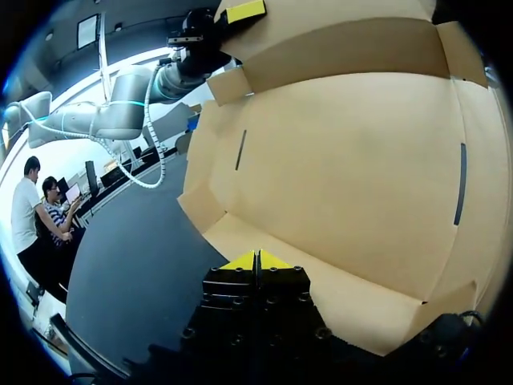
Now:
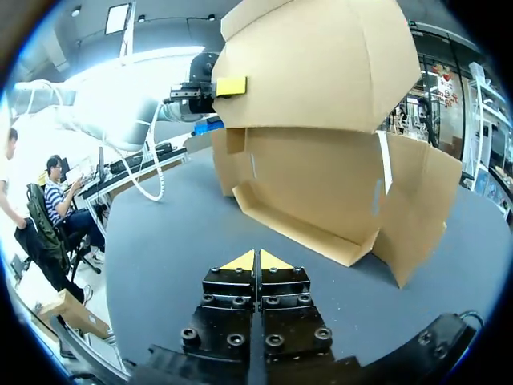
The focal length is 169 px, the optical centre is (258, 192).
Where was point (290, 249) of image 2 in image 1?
hidden
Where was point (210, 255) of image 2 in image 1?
[144, 317]
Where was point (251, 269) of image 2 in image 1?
on the gripper
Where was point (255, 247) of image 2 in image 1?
hidden
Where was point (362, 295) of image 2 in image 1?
out of view
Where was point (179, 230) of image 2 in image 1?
[123, 265]
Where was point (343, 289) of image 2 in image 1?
out of view
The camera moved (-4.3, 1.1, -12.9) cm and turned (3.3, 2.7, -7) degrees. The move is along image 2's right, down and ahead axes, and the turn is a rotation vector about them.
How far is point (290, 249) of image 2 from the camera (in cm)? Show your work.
Same point in image 1: hidden, so can't triangulate
Depth by eye ≈ 19.5 cm
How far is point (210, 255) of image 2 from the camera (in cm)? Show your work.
Same point in image 1: (144, 317)
Lens distortion: too large to triangulate
Depth by eye ≈ 20.0 cm
